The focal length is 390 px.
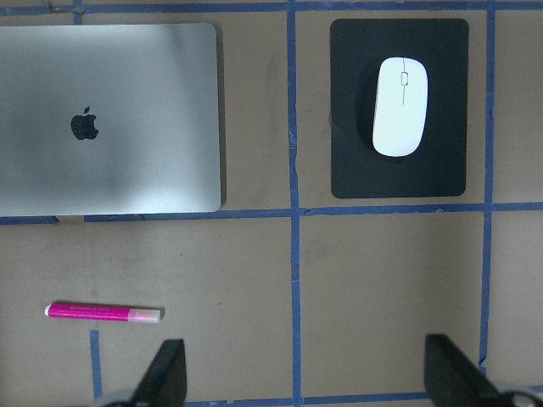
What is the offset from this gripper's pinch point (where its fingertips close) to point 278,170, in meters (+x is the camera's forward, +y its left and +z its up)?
(0.311, 0.005, 0.097)

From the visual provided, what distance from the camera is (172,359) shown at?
0.423ft

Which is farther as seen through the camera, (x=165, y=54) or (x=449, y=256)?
(x=449, y=256)

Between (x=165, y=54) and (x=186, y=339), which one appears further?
(x=186, y=339)

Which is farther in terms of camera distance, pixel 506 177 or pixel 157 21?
pixel 506 177

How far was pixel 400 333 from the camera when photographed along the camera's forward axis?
497 millimetres

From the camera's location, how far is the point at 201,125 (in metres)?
0.46

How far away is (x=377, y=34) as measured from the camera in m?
0.46

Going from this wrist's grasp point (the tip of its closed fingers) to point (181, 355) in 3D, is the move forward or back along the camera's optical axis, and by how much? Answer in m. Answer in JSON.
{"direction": "back", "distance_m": 0.020}

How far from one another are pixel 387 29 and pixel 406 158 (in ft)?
0.50

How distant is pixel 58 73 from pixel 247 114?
8.56 inches

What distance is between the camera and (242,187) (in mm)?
472

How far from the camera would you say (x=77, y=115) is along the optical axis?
0.45 metres

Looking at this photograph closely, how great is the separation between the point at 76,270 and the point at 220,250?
17.3 centimetres

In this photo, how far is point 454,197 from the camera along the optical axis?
483 millimetres

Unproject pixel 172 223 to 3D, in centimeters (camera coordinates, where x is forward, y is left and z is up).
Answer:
(47.2, 12.0, -2.4)

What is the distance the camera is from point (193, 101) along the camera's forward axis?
0.45 metres

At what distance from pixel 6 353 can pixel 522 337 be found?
64.8 cm

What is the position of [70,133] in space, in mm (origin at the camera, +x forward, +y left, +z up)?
(452, 232, 80)

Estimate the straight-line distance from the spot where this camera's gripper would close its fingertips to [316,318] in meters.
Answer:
0.34

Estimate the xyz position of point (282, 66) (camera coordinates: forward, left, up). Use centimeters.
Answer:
(46.0, -1.1, 16.0)

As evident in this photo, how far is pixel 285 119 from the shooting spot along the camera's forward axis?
466mm

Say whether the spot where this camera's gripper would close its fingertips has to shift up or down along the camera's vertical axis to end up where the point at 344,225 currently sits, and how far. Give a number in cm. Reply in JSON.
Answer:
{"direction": "up", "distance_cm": 3.1}

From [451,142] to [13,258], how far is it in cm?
54.4

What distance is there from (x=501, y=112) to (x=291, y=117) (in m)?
0.25
